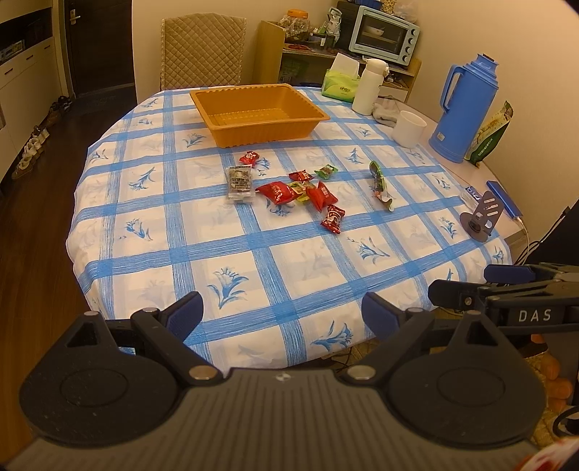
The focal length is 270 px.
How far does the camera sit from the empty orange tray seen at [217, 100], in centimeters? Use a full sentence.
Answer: Seen from the camera, the empty orange tray seen at [217, 100] lies at a depth of 61 cm.
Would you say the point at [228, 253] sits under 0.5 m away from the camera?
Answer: Yes
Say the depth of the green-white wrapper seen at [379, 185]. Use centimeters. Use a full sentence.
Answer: Relative to the camera, the green-white wrapper seen at [379, 185] sits at a depth of 50 cm.
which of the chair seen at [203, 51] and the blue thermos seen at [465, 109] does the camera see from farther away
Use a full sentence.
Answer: Ranking the chair seen at [203, 51] and the blue thermos seen at [465, 109] by depth, the farther comes out as the chair.
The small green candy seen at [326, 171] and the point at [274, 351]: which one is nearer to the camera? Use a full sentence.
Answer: Of the small green candy seen at [326, 171] and the point at [274, 351], the lower depth value goes to the point at [274, 351].
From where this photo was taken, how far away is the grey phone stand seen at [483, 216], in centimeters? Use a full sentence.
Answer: In camera coordinates, the grey phone stand seen at [483, 216] has a depth of 46 cm.
